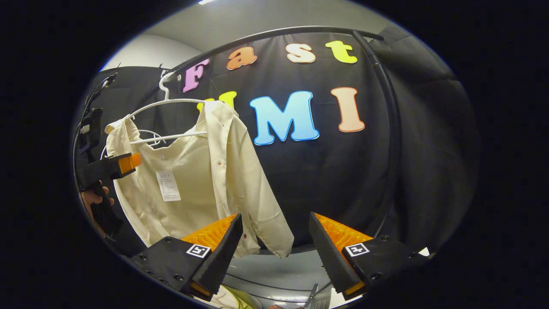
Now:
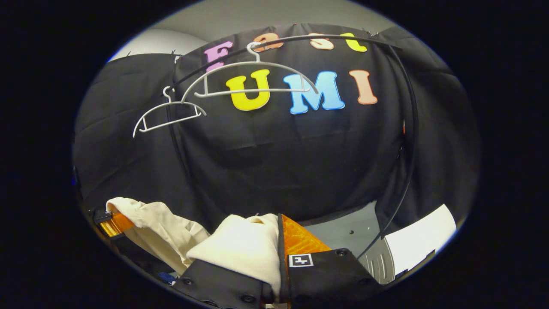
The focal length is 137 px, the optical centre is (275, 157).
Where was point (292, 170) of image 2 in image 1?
hidden
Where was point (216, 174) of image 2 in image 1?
hidden
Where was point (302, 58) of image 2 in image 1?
[276, 75]
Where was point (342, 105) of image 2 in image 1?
[316, 135]
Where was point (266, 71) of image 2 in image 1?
[234, 93]
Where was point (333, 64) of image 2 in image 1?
[312, 81]
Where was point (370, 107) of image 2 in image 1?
[355, 135]
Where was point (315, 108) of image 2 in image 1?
[283, 138]
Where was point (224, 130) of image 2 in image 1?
hidden
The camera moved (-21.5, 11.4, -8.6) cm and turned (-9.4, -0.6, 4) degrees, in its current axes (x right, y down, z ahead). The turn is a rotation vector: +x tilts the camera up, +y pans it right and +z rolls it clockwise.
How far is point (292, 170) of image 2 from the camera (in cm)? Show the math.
Same point in image 1: hidden, so can't triangulate
Depth by eye ≈ 95.1 cm
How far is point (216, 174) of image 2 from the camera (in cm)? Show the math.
Same point in image 1: hidden, so can't triangulate
Depth by eye ≈ 100.1 cm
